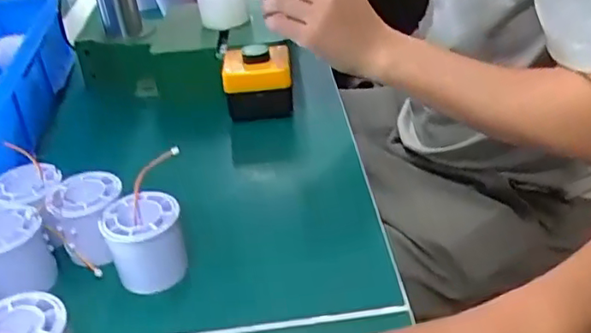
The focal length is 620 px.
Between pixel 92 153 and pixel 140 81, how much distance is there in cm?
11.5

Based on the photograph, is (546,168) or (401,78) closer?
(401,78)

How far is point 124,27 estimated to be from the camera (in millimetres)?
714

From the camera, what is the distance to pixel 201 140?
0.685 m

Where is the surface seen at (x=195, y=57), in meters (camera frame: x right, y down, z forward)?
(-0.112, -0.121, 0.687)

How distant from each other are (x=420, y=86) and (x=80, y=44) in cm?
39.7

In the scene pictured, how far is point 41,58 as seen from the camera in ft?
2.172

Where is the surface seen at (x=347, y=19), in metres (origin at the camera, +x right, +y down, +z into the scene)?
(0.048, -0.135, 0.562)

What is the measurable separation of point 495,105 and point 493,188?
0.580 feet

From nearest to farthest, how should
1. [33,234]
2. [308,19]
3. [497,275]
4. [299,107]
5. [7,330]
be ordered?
1. [7,330]
2. [33,234]
3. [308,19]
4. [299,107]
5. [497,275]

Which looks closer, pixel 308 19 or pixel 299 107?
pixel 308 19

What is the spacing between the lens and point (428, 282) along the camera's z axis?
2.355ft

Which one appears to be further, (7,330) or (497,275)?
(497,275)

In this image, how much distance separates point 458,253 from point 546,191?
0.467ft

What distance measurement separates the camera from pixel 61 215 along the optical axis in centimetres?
44.9

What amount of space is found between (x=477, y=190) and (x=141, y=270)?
47.3 cm

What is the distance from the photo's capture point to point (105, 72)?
731 mm

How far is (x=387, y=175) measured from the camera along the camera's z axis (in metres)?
0.807

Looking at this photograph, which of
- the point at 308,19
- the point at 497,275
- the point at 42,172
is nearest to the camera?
the point at 42,172

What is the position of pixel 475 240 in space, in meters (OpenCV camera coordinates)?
(0.211, 0.086, 0.718)

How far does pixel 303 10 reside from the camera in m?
0.574

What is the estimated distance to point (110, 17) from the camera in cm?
70.4

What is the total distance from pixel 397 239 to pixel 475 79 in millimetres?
224
